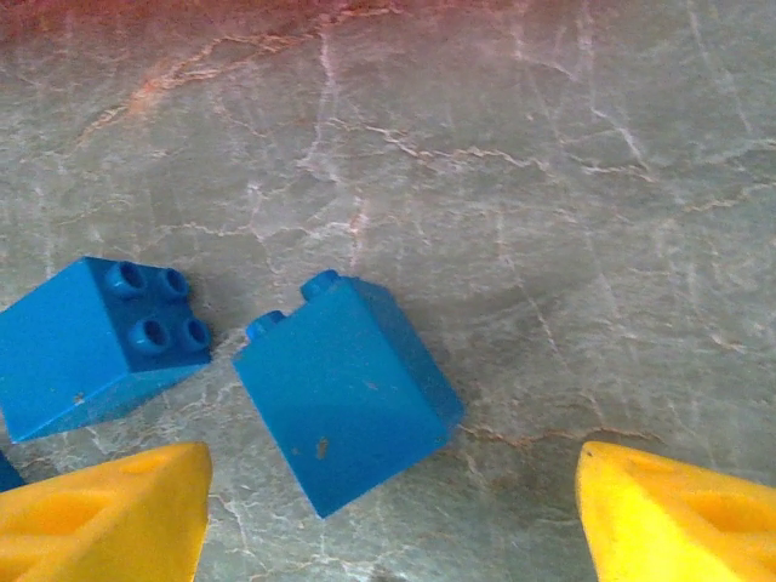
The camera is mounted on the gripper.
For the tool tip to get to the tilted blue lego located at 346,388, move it 10 millimeters to the left, 13 millimeters up and 7 millimeters forward.
